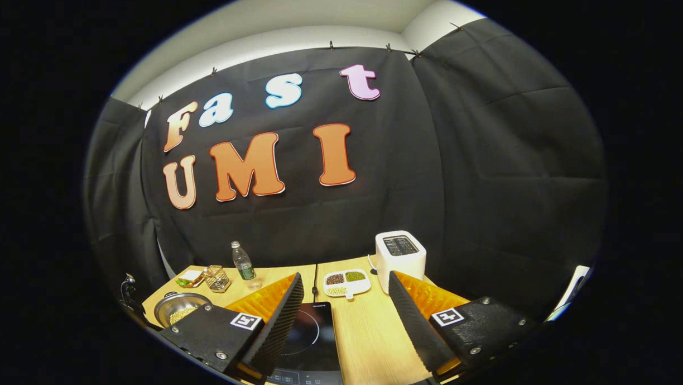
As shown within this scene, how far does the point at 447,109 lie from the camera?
2.434 feet

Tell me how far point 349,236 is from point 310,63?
109.1 centimetres

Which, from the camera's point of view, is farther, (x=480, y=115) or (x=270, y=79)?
(x=270, y=79)

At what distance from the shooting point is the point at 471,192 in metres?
0.696

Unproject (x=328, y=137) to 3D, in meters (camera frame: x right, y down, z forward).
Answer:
(-0.058, -0.292, 0.794)

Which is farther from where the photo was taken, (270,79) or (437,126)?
(437,126)

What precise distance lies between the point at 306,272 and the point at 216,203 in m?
0.589

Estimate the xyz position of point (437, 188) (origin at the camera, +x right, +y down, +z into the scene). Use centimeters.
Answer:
(51.8, -3.0, 86.8)

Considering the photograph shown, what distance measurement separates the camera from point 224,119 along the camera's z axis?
28.15 inches

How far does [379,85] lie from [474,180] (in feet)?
2.479

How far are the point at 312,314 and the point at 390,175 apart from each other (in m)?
0.734

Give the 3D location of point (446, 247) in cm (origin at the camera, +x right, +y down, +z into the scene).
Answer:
(60.4, 35.3, 85.5)

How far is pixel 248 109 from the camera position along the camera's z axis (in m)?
0.726

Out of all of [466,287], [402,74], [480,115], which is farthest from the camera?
[402,74]

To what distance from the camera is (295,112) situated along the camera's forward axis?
757 mm

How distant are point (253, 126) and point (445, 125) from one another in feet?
3.258

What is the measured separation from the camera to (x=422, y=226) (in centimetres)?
87.5

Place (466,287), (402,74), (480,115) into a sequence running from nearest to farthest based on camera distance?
(480,115), (466,287), (402,74)

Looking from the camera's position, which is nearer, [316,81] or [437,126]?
[316,81]

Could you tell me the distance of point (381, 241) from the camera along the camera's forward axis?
537mm

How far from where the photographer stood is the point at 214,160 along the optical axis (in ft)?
2.361

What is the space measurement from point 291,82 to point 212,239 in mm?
1046

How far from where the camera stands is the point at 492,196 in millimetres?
582
